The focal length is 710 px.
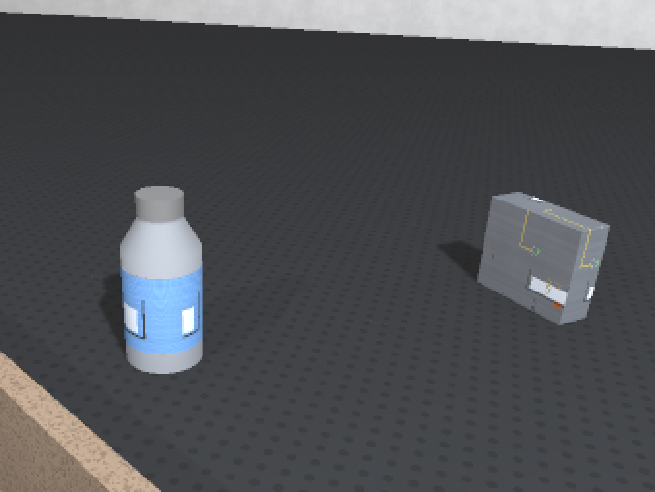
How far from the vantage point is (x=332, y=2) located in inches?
99.76

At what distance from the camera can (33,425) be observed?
279 millimetres

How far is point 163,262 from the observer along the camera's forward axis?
1.394 feet

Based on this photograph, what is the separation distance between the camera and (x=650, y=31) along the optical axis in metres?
2.382
